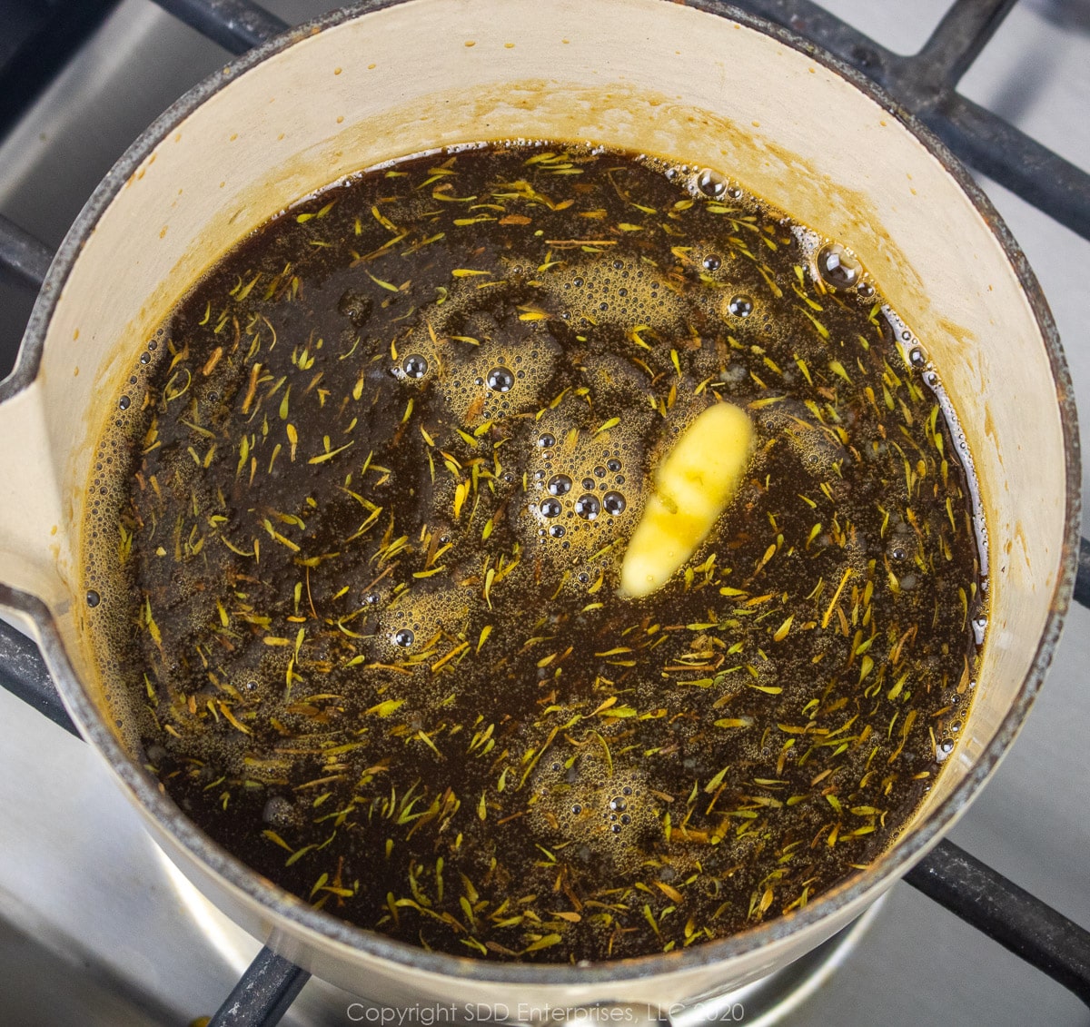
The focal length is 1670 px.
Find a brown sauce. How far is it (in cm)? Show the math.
Location: (484, 556)
Edges: (98, 458), (975, 661)
Span in the image = √((975 - 98)² + (661 - 458)²) = 900 px
Real span ≈ 13.9 cm
Distance = focal length · real span / span in the image = 1670 · 13.9 / 900 = 25.8 cm
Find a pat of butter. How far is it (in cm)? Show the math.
Location: (688, 496)
Edges: (629, 597), (738, 407)
Span in the image = √((738 - 629)² + (597 - 407)²) = 219 px
Real span ≈ 3.5 cm
Distance = focal length · real span / span in the image = 1670 · 3.5 / 219 = 26.7 cm
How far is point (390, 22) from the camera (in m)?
0.241
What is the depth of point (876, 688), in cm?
25.6
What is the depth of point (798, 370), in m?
0.271
